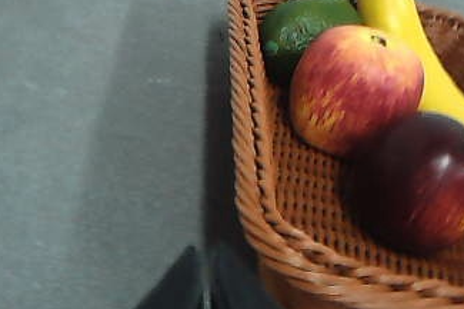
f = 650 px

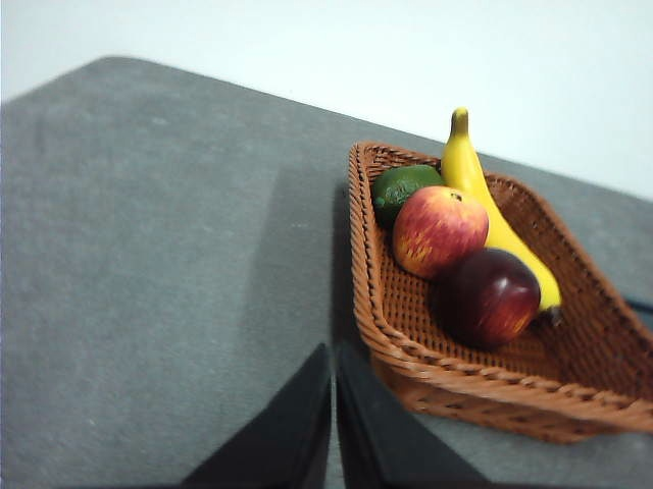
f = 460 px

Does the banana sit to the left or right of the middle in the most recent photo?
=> right
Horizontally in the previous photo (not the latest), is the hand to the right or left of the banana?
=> left
